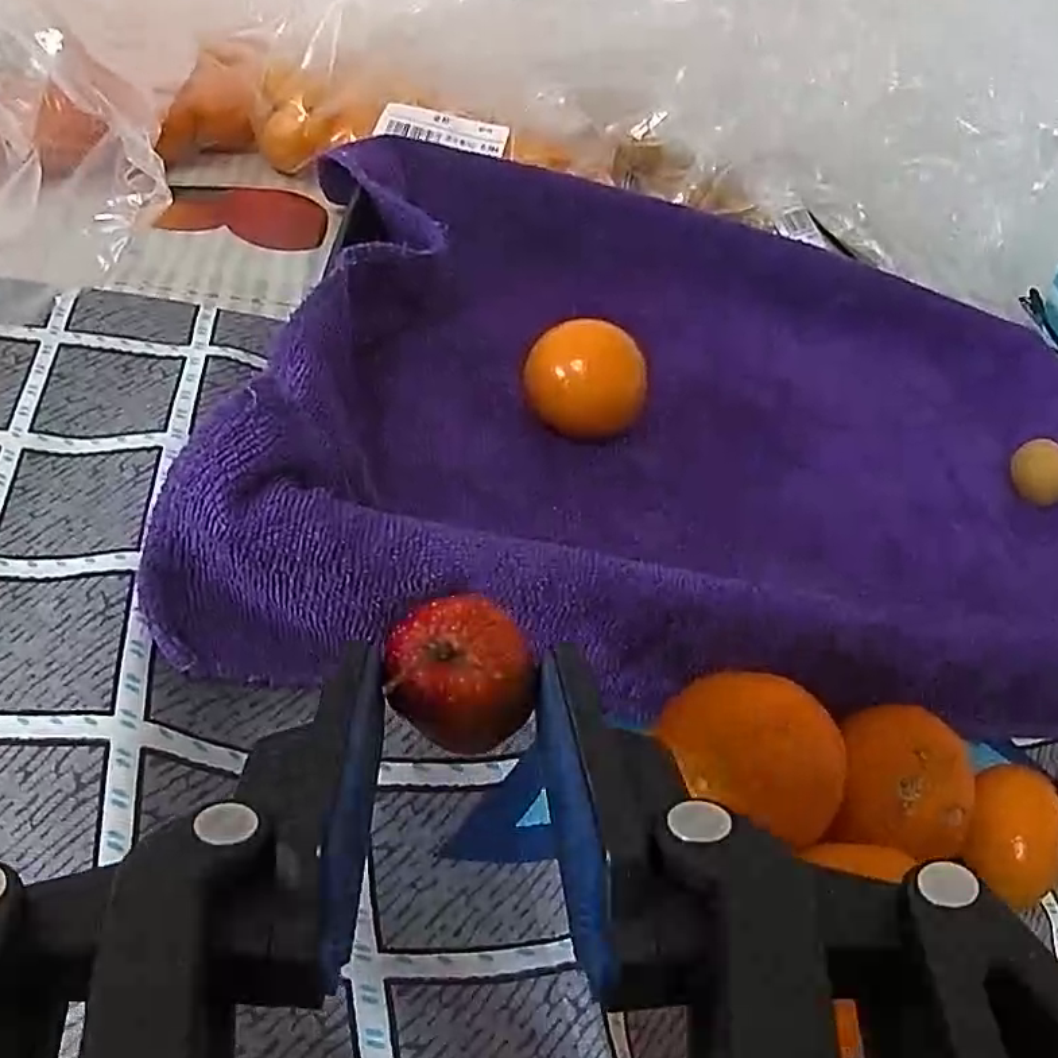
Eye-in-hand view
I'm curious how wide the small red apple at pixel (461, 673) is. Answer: Approx. 2.3 centimetres
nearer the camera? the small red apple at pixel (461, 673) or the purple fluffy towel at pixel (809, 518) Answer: The small red apple
